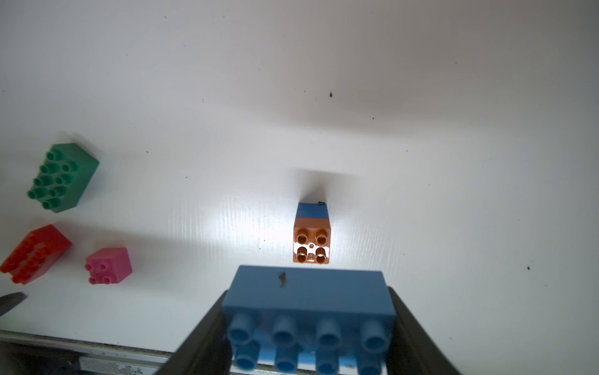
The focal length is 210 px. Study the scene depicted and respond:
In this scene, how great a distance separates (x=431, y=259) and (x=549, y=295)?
154 millimetres

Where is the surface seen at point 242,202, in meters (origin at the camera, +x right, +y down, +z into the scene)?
(-0.065, 0.018, 0.231)

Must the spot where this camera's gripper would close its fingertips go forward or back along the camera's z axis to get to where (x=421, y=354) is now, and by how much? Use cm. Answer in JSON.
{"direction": "back", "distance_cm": 3.3}

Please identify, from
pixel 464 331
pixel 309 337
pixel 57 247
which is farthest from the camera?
pixel 464 331

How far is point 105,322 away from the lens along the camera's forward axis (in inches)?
10.52

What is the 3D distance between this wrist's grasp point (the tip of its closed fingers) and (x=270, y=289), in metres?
0.025

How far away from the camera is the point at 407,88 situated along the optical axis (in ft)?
0.673

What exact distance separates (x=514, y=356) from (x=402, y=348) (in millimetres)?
350

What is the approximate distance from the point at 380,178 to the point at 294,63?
139mm

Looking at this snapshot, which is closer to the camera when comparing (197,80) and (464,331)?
(197,80)

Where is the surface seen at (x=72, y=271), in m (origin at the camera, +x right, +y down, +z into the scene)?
(-0.277, 0.098, 0.253)

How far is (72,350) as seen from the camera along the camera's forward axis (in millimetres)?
277

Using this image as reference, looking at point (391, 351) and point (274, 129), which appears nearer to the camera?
point (391, 351)

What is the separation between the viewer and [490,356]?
272 millimetres

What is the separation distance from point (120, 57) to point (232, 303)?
0.251 meters

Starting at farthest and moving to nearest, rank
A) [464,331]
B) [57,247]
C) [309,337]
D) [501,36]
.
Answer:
[464,331] > [57,247] > [501,36] > [309,337]

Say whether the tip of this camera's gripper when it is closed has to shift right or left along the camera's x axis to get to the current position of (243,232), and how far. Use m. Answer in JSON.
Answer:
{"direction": "left", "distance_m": 0.067}

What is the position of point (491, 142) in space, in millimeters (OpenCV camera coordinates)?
(194, -41, 215)

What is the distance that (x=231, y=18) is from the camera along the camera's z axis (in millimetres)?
195

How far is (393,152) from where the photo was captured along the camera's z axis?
0.218 m

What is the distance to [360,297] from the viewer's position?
0.077 meters

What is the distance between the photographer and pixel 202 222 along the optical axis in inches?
9.32

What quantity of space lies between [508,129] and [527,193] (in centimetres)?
7.0

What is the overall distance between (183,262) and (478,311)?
36.2cm

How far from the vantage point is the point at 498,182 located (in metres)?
0.223

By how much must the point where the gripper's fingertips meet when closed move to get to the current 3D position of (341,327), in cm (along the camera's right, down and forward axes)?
(1.3, -0.3, -2.1)

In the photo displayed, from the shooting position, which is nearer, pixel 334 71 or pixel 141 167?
pixel 334 71
